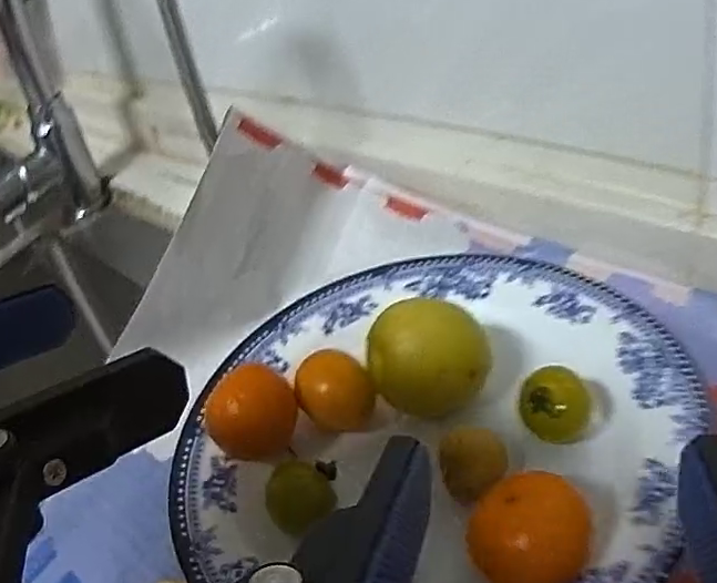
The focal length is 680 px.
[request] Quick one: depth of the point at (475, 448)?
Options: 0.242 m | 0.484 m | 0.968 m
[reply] 0.242 m
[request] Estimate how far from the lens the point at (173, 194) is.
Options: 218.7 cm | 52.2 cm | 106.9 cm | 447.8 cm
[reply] 52.2 cm
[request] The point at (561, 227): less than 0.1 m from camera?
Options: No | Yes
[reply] No
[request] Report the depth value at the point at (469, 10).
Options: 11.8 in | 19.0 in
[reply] 11.8 in
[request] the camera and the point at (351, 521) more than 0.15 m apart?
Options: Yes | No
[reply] No
